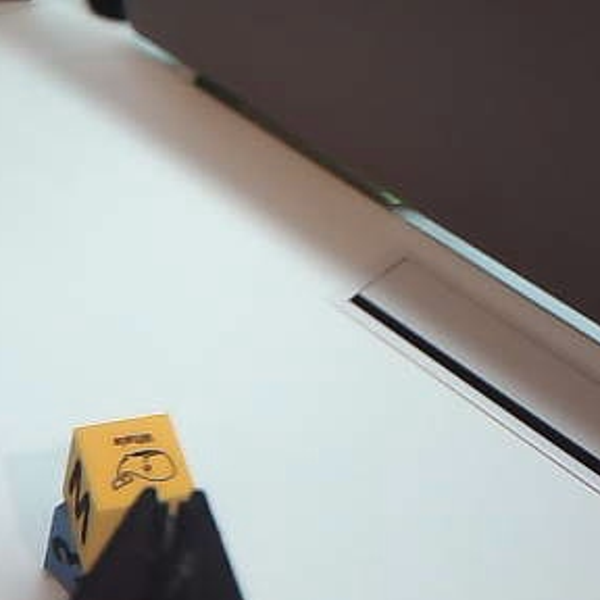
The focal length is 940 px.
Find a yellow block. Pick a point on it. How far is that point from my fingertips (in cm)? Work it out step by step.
Where the fingertips would meet: pixel (175, 530), depth ≈ 9.6 cm
Yellow block: pixel (123, 457), depth ≈ 46.8 cm
Ahead = object depth - fingertip depth = 46.8 - 9.6 = 37.2 cm
Right of the fingertips ≈ -6.0 cm
Down from the fingertips ≈ 10.9 cm
Straight-line distance = √(ahead² + right² + down²) = √(37.2² + (-6.0)² + 10.9²) = 39.2 cm
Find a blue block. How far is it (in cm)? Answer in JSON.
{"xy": [59, 559], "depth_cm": 50.2}
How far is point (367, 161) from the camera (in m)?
0.858
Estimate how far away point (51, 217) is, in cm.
76.1
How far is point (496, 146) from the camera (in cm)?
76.6
